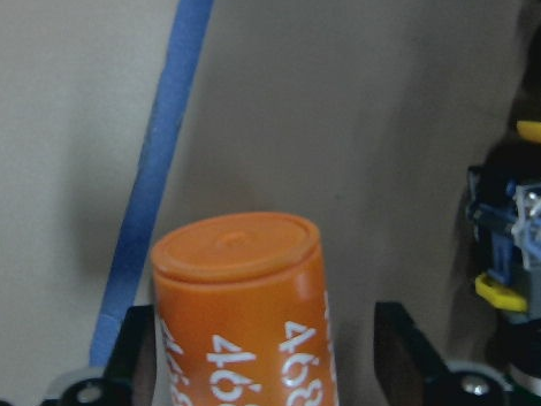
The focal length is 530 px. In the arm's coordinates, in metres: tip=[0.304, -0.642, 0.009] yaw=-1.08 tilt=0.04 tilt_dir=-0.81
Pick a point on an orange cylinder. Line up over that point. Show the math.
Orange cylinder: pixel (238, 277)
Spot straight below the gripper: (262, 330)
Gap right in the picture ≈ -0.009 m
Gap up in the picture ≈ 0.028 m
Picture right, in the arm's axes = (cos(yaw), sin(yaw)) = (cos(-1.08), sin(-1.08)) = (0.471, -0.882)
Picture up, in the arm's axes = (-sin(yaw), cos(yaw)) = (0.882, 0.471)
Move = gap right × picture right + gap up × picture up = -0.009 × (0.471, -0.882) + 0.028 × (0.882, 0.471) = (0.020, 0.021) m
Goal = tip + move = (0.304, -0.642) + (0.020, 0.021) = (0.324, -0.621) m
Length of the move = √(0.020² + 0.021²) = 0.029 m
Lined up to begin with (within 0.02 m)? 0.029 ≥ 0.02, so no
